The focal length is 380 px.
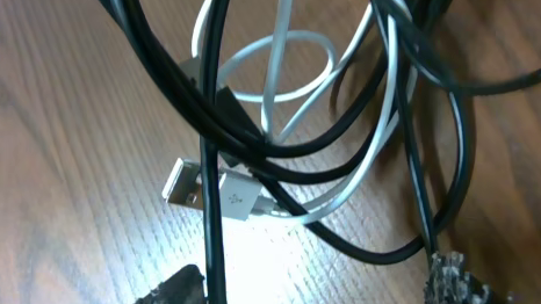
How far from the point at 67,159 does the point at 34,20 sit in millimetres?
95

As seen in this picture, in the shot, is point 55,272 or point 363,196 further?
point 55,272

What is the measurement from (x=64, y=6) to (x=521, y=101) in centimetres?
25.3

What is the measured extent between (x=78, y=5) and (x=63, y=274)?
15.7 centimetres

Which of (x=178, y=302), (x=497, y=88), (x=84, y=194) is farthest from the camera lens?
(x=84, y=194)

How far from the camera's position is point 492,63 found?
5.42 inches

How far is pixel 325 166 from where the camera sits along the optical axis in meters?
0.16

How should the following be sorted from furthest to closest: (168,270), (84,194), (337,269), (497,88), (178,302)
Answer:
(84,194) → (168,270) → (337,269) → (497,88) → (178,302)

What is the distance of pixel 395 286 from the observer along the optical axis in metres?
0.14

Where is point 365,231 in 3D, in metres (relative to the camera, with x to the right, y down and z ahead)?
(0.040, 0.033, 0.153)

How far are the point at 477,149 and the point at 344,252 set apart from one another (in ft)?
0.21

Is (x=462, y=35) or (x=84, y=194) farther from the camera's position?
(x=84, y=194)

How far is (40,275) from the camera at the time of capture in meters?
0.23

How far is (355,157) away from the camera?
15.3 cm

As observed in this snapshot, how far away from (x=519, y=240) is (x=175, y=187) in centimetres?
12.1

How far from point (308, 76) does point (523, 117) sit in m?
0.09

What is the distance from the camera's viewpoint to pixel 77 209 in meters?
0.22

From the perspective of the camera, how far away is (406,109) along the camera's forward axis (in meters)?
0.14

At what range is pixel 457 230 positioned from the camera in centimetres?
13.8

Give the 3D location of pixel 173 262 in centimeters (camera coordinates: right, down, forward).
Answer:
(-4.8, 5.5, 19.1)

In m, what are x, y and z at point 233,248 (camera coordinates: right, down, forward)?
(-0.017, 0.045, 0.178)

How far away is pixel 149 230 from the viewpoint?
20.0cm
